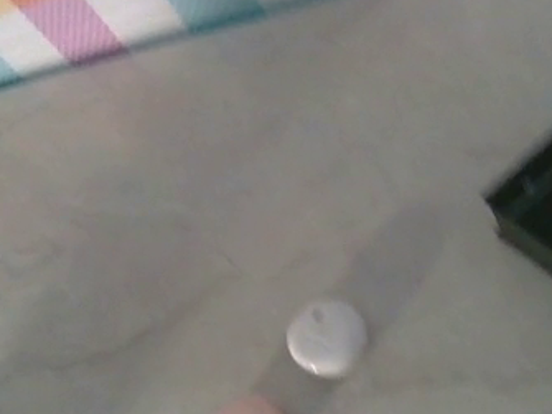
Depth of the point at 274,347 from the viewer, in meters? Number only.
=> 0.428
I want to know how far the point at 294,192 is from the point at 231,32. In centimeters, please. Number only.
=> 22.0
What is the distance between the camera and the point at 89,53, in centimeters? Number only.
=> 74.8
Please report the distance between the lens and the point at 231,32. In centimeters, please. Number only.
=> 63.7
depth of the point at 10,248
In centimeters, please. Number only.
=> 62.4
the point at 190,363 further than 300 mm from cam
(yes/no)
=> yes
